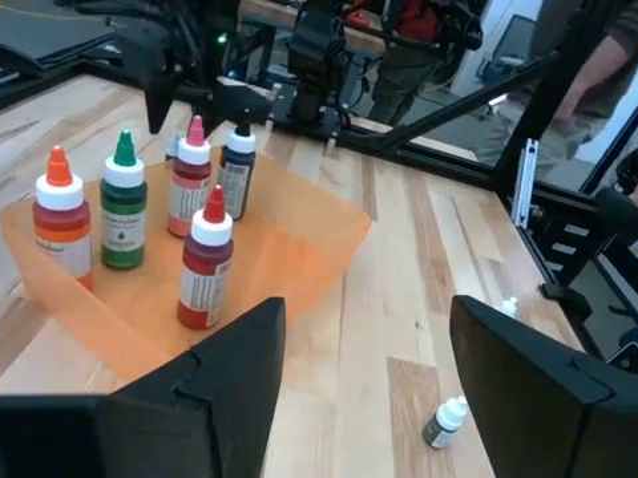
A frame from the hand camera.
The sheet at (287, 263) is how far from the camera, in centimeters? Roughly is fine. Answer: I'd say 45 cm.
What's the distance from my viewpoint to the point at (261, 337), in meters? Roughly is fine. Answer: That's 0.08 m.
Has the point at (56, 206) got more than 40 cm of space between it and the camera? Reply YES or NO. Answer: NO
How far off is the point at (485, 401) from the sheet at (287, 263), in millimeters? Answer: That's roughly 370 mm.
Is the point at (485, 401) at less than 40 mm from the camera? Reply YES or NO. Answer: NO
